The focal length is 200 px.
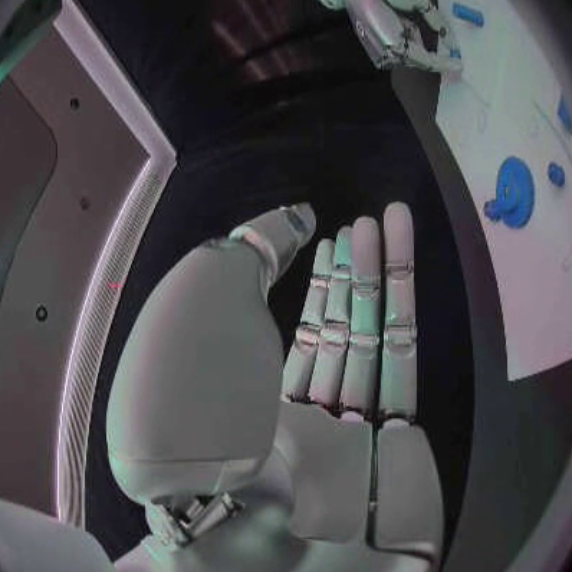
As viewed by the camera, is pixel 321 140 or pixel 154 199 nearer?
pixel 321 140

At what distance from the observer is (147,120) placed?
1.117 m

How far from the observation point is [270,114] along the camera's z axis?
1055mm

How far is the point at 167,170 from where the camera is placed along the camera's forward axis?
1.300 meters

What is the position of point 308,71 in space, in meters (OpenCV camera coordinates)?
(0.150, -0.978, 0.853)

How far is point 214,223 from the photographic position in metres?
0.882

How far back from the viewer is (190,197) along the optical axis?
104.8 centimetres

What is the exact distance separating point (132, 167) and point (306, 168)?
1298 mm

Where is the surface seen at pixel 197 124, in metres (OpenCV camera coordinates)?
(-0.666, -1.018, 1.216)

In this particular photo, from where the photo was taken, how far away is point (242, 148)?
1.031 metres

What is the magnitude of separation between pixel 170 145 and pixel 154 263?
0.960 meters

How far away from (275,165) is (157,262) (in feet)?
2.534

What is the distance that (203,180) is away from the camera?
3.486 feet

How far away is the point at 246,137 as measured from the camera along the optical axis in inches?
41.81

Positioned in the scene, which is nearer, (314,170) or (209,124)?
(314,170)

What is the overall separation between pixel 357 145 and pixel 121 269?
149.6 cm

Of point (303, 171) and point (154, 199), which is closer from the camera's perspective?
point (303, 171)

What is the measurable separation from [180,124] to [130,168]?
495 mm

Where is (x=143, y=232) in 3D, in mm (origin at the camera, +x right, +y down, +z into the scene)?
(-1022, -318, 1141)

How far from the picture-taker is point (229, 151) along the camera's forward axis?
3.524 feet

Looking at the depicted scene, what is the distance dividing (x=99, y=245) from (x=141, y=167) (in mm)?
581
